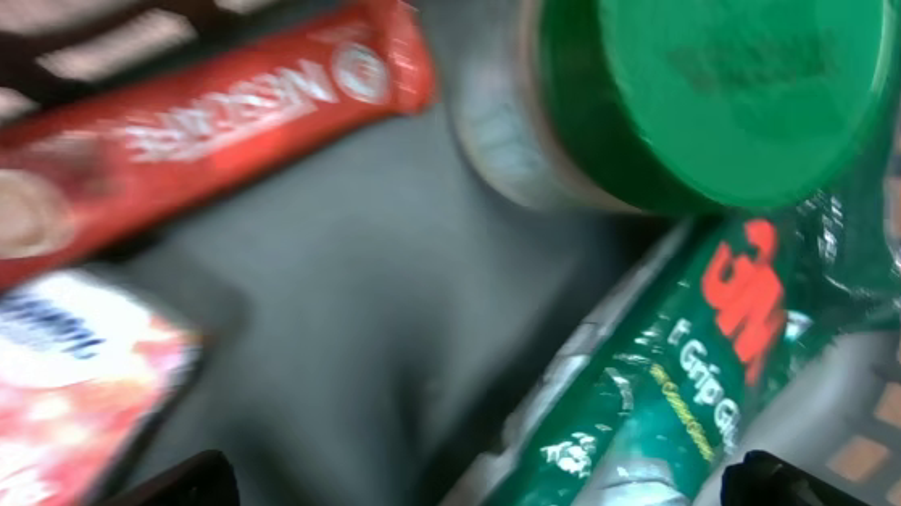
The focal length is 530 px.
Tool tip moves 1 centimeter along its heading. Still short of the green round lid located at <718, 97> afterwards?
Yes
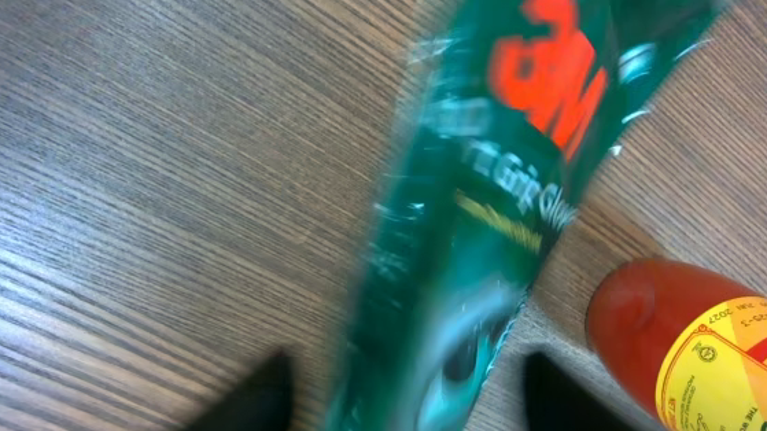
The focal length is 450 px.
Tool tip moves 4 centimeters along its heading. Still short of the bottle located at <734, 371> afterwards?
No
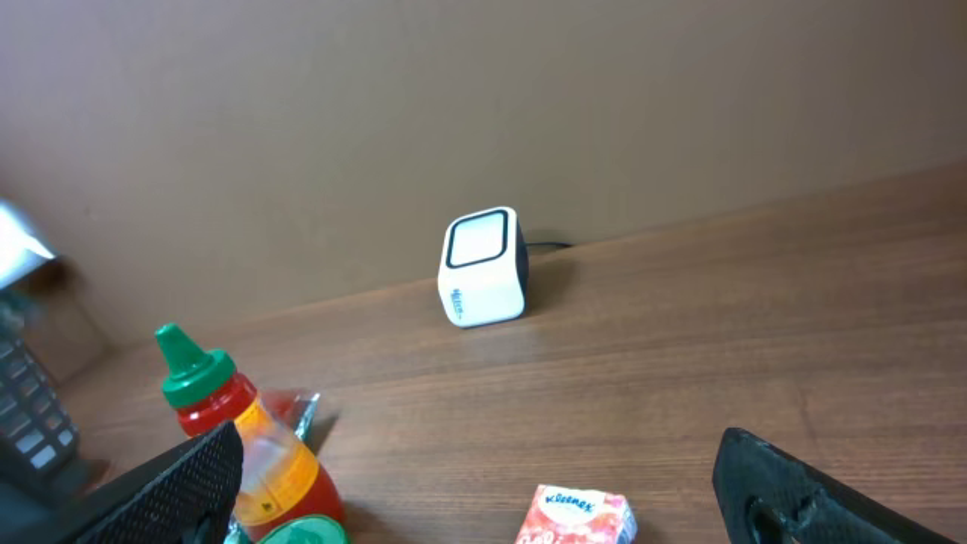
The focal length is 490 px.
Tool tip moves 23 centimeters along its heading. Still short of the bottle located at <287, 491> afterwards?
No
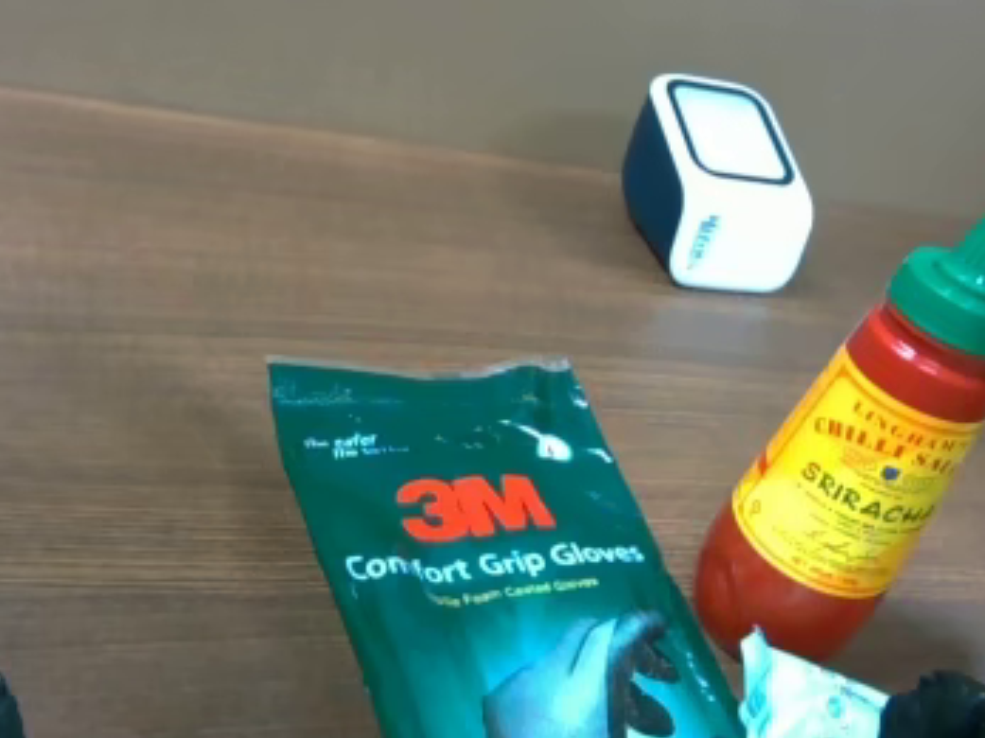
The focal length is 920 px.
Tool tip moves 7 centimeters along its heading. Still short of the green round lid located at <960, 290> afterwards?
Yes
